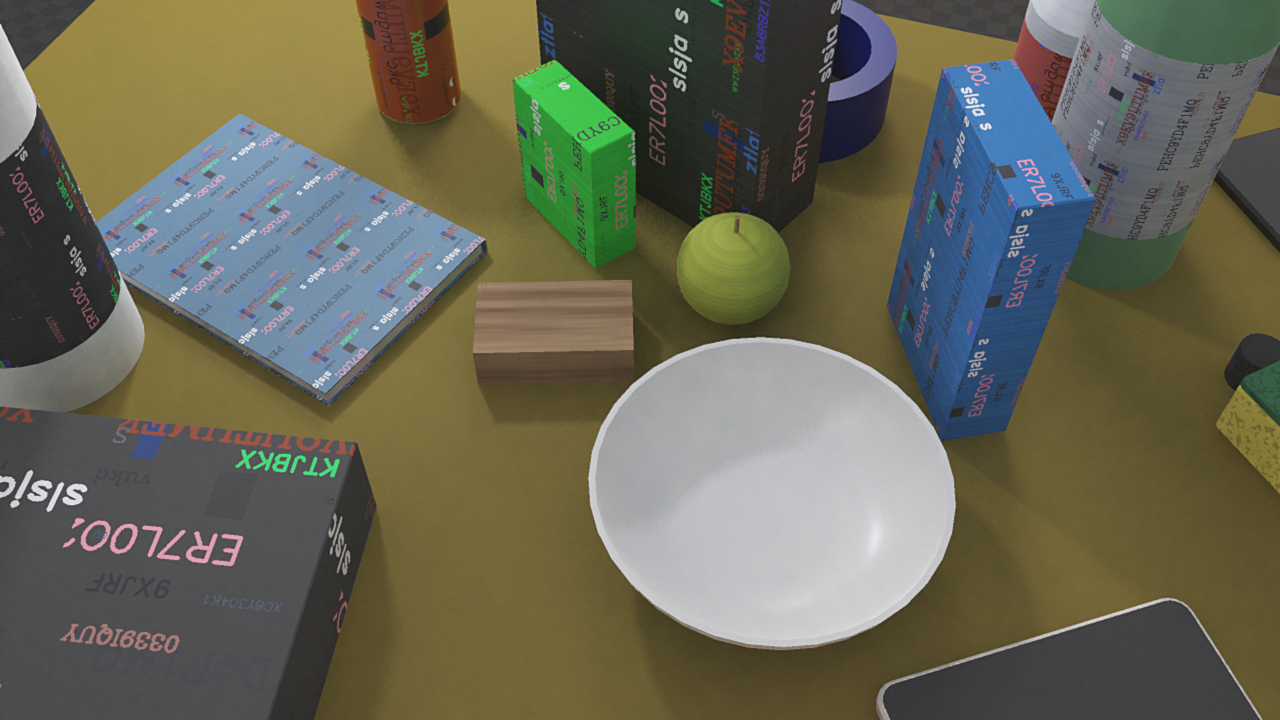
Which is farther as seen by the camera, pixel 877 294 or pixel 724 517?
pixel 877 294

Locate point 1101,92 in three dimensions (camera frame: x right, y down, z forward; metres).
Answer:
(0.226, -0.131, 0.616)

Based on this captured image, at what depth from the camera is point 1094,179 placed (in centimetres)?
64.8

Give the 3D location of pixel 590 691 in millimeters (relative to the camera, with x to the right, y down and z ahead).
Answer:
(-22, 145, 551)

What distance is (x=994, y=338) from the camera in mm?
573

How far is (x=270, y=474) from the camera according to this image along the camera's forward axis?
1.823 ft

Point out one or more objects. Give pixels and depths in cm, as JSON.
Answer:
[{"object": "block", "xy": [554, 332], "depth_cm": 64.5}, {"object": "book", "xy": [286, 255], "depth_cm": 69.9}]

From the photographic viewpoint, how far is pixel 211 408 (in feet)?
2.124

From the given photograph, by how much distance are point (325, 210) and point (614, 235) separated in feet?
0.554

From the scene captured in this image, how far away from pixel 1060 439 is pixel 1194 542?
3.09 inches

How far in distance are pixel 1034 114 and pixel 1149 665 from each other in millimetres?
245

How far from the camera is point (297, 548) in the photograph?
53.2 centimetres

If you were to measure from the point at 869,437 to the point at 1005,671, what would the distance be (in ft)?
0.418

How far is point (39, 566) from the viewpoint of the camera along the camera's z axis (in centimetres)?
52.7

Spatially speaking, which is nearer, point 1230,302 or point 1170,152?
point 1170,152

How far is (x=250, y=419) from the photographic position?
643 millimetres

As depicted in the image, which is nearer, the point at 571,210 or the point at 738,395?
the point at 738,395

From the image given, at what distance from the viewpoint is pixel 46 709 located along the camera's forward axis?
488mm
